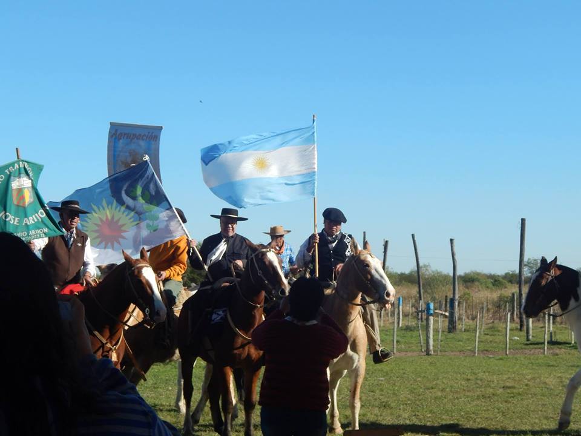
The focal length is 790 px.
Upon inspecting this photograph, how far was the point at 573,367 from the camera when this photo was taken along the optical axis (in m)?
19.9

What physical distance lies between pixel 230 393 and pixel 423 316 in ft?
120

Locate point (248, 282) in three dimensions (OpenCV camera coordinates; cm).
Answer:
(-52, 80, 972)

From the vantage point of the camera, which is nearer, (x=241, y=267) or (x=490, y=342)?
(x=241, y=267)

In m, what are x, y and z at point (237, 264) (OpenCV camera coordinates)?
(-0.74, 0.65, 11.01)

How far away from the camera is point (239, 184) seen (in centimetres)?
1202

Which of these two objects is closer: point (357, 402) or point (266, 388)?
point (266, 388)

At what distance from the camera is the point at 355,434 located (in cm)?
362

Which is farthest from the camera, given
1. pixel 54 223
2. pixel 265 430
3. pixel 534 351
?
pixel 534 351

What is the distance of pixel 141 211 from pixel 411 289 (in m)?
56.9

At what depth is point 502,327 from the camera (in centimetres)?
3684

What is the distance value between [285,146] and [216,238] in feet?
6.25

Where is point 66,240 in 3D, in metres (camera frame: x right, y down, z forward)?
(-2.75, 0.27, 9.66)

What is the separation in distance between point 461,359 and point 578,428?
40.9 feet

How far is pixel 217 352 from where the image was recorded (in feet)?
32.1

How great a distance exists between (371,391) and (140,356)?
587cm

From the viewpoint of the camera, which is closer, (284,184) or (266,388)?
(266,388)

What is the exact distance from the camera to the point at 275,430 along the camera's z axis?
5469mm

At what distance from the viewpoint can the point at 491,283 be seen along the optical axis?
71375 mm

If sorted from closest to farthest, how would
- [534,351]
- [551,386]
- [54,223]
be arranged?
[54,223] → [551,386] → [534,351]

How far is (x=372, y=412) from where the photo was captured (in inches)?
489

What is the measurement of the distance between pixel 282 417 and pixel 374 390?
10.2m

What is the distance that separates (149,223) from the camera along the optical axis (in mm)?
10828
